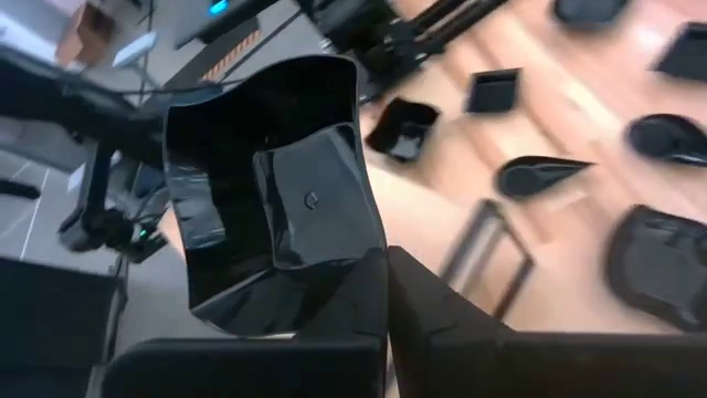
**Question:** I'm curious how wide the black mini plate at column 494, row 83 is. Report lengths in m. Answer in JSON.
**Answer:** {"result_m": 0.057}

